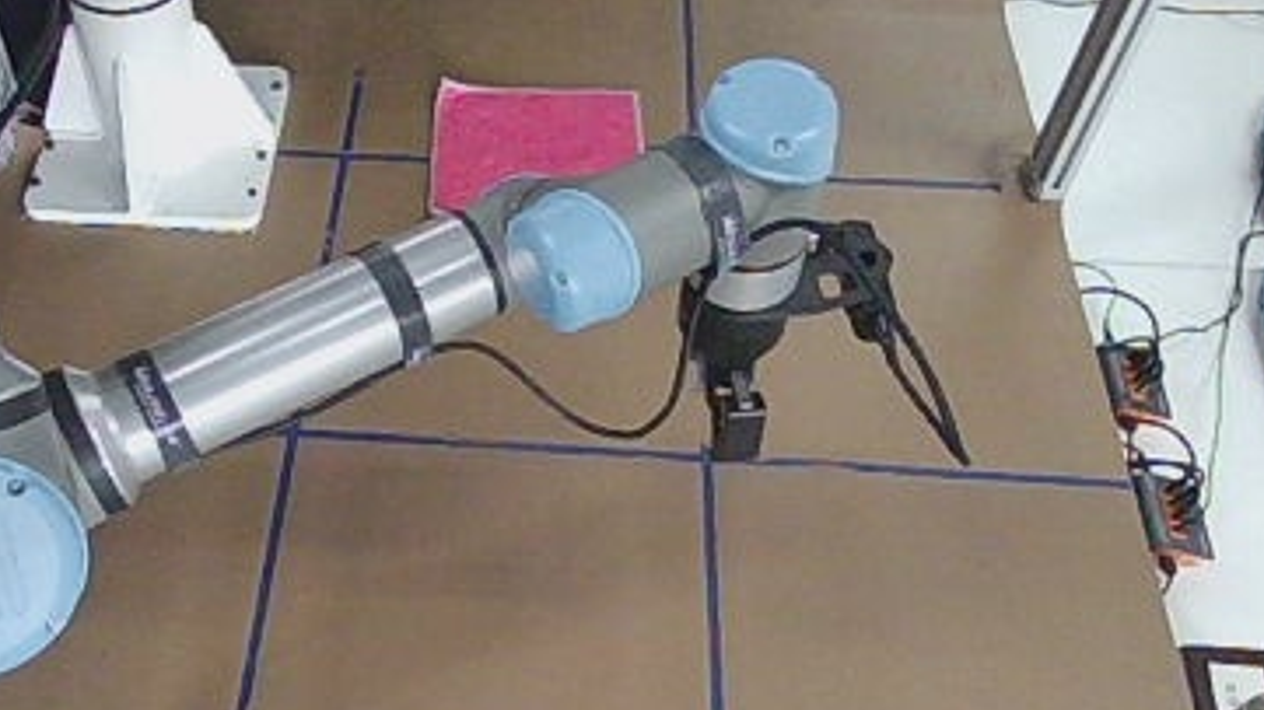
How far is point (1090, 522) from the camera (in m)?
1.197
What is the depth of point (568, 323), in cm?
72.7
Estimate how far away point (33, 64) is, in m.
1.395
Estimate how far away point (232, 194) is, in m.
1.425
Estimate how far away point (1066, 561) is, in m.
1.173
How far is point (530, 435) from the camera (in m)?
1.256
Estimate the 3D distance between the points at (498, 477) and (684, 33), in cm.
72.5
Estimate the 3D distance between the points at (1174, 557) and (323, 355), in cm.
93.0
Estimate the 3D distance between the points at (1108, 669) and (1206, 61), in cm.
107.5
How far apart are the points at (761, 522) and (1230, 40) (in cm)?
116.6
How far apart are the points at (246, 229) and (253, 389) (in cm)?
66.5
